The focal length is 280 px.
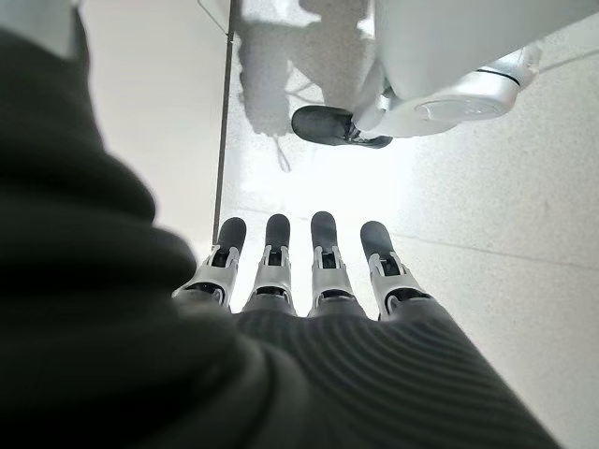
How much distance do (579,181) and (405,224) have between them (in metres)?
0.311

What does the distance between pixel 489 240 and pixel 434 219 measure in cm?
11.3

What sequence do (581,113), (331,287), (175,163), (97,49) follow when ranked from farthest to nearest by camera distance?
(581,113) > (175,163) > (97,49) > (331,287)

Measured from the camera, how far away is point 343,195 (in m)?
0.540

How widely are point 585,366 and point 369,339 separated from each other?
880 mm

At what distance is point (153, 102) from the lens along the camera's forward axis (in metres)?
0.277

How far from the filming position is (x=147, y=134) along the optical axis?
274 millimetres

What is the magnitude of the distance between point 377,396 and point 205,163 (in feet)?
1.359

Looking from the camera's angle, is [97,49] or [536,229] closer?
[97,49]

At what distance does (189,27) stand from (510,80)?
31.2 cm

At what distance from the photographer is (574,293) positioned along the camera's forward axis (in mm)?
537

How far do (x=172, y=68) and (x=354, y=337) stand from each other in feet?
1.078

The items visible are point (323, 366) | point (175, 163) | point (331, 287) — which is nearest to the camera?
point (323, 366)

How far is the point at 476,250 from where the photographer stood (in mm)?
537

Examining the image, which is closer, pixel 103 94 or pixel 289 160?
pixel 103 94

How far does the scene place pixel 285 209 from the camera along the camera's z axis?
0.558 meters

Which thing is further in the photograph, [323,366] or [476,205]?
[476,205]

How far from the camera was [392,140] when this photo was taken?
509 millimetres

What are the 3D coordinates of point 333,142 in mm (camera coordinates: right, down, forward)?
(104, -146, 494)

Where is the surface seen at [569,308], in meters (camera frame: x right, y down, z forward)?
(0.596, 0.171, 0.546)

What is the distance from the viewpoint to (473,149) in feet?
1.625

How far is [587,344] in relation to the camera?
1.842 feet

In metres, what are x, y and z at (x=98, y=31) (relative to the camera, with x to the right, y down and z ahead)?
(-0.126, -0.138, 0.198)
